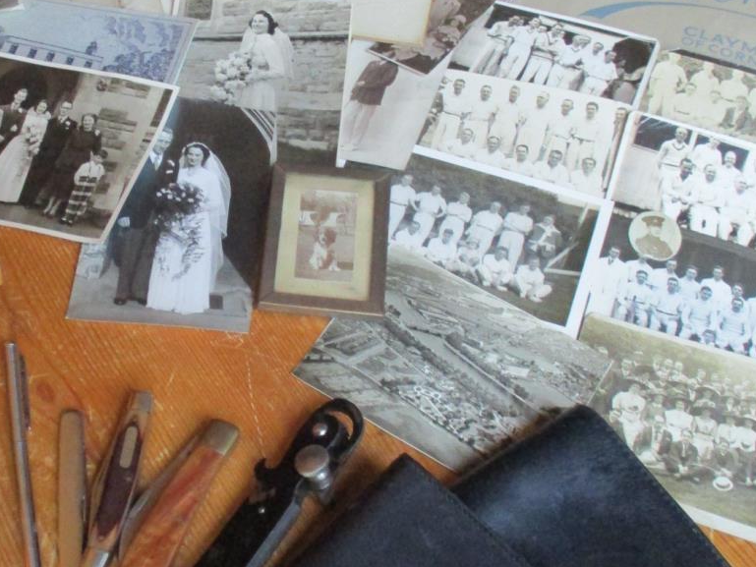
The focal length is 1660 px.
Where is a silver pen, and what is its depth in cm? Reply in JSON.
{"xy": [24, 476], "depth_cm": 67.4}
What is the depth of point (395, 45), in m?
0.817
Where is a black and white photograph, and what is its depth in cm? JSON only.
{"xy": [451, 367], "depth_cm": 70.7}
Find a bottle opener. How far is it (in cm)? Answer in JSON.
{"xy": [239, 555], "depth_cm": 64.7}
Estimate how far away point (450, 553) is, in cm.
63.1
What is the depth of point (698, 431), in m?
0.687
